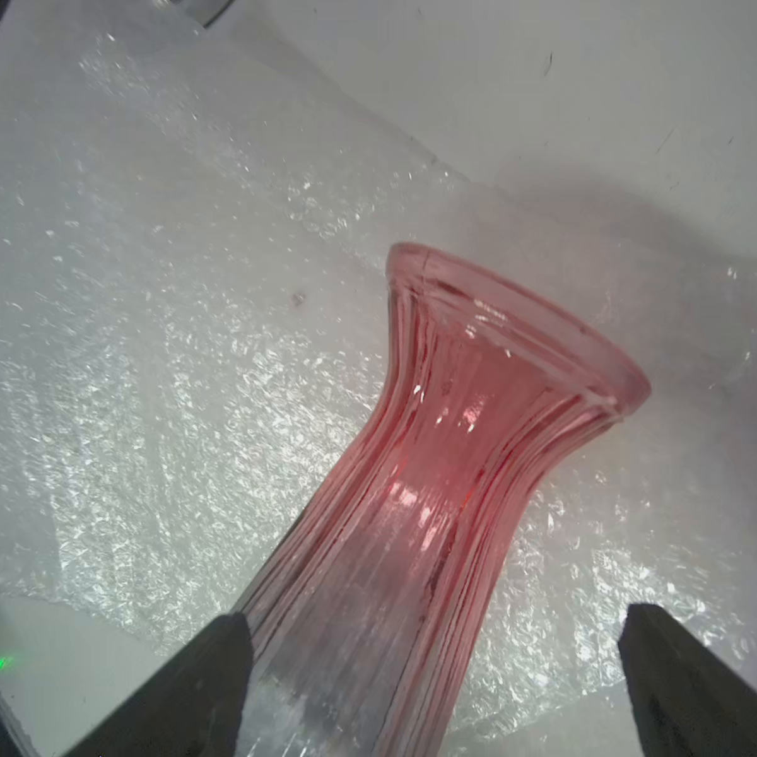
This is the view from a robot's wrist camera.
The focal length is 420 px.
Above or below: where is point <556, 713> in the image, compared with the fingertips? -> below
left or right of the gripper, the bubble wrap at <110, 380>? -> left
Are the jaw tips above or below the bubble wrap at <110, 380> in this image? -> below
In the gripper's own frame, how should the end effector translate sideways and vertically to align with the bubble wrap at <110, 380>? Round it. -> left by 0.17 m; down by 0.02 m
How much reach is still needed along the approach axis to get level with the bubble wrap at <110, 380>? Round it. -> 0.17 m
